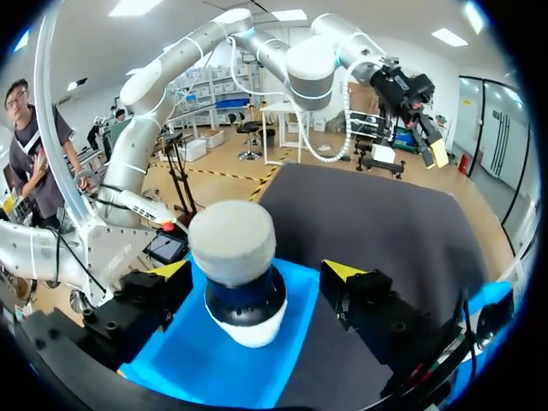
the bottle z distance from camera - 2.9 inches.
